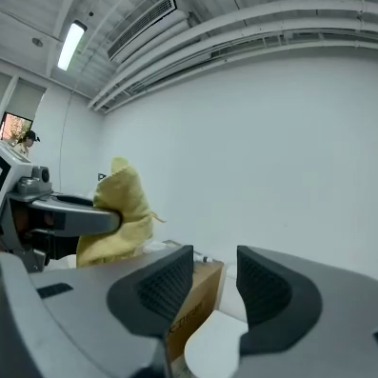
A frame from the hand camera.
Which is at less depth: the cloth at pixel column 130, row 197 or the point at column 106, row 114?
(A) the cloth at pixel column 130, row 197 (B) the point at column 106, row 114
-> (A) the cloth at pixel column 130, row 197
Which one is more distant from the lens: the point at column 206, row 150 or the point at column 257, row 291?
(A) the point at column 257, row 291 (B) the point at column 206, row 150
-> (B) the point at column 206, row 150
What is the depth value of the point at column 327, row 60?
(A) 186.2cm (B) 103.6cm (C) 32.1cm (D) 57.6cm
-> (D) 57.6cm
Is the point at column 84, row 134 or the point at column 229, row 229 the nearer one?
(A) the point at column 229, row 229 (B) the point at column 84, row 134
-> (A) the point at column 229, row 229
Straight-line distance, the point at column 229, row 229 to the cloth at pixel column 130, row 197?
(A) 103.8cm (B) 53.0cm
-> (A) 103.8cm
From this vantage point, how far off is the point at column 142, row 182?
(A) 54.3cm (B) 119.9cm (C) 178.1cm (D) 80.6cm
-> (C) 178.1cm
